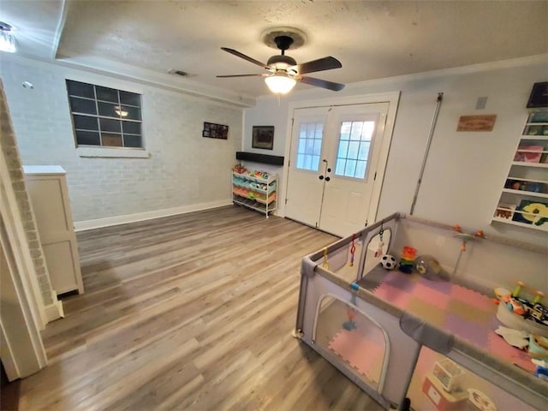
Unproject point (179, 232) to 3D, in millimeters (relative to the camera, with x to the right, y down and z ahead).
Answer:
(-1580, 451, 3555)

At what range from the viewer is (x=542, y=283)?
220 cm

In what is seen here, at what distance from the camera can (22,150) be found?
277 cm

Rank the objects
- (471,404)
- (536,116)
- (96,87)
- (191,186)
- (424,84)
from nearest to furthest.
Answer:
(471,404) < (536,116) < (424,84) < (96,87) < (191,186)

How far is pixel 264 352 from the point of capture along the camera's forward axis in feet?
5.32

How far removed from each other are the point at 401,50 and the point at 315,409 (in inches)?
118

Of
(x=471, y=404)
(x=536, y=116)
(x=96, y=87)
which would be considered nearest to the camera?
(x=471, y=404)

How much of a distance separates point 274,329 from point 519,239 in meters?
2.75

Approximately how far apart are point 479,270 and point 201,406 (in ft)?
10.4

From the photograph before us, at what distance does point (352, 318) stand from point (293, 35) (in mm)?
2657

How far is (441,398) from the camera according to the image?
4.12ft

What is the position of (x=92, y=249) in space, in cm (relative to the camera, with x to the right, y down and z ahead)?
(-242, 59, 284)

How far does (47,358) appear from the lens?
4.80ft

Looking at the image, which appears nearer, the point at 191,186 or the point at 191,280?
the point at 191,280

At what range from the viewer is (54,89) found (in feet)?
9.34

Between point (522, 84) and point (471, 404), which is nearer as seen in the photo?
point (471, 404)

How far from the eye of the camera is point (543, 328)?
184 centimetres

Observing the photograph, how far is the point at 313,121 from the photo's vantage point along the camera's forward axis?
3803 millimetres

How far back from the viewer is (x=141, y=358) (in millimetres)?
1518

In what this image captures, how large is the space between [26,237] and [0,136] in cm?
70

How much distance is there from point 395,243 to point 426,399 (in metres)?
2.05

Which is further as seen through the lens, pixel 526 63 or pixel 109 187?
pixel 109 187

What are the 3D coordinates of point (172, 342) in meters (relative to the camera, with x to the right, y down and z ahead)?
(-0.79, 1.06, 1.65)
